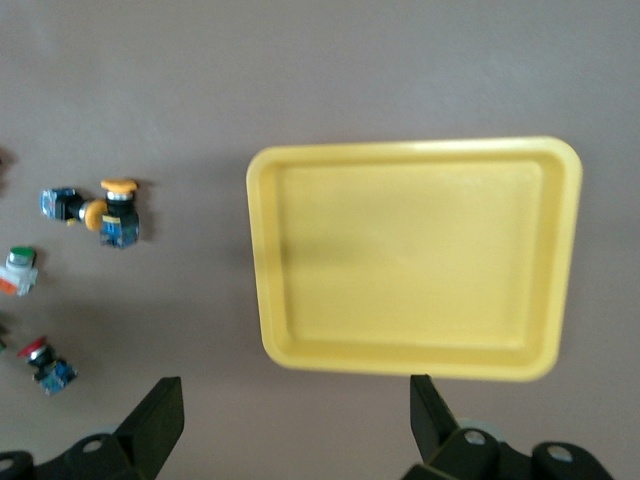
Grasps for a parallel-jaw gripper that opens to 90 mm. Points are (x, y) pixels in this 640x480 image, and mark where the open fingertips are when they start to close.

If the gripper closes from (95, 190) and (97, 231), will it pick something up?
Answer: Yes

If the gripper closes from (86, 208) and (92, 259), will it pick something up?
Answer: No

